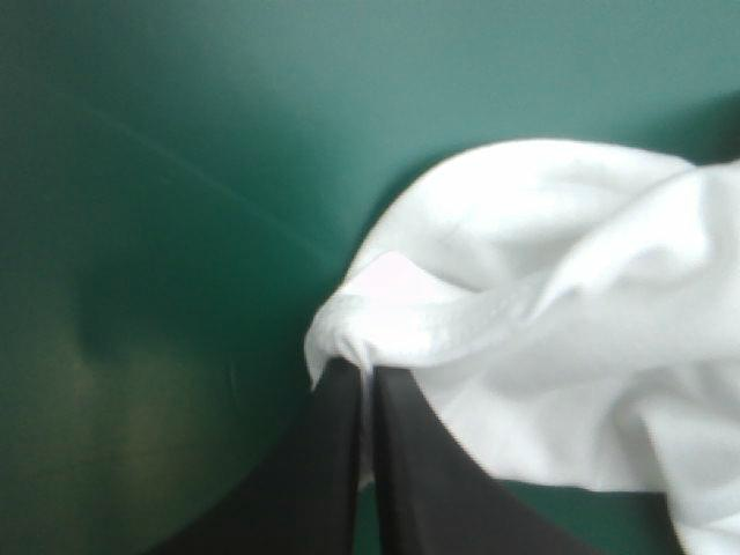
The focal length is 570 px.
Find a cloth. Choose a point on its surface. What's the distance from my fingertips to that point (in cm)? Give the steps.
Where the fingertips would meet: at (372, 399), depth ≈ 12.0 cm
Cloth: at (550, 282), depth ≈ 12.3 cm
Forward = object depth − fingertip depth = 12.3 − 12.0 = 0.3 cm
Right of the fingertips ≈ 3.8 cm
Down from the fingertips ≈ -2.4 cm
Total distance = √(forward² + right² + down²) = √(0.3² + 3.8² + (-2.4)²) = 4.5 cm
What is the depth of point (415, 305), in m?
0.126
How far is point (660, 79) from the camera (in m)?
0.138
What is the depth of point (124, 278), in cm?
13.0
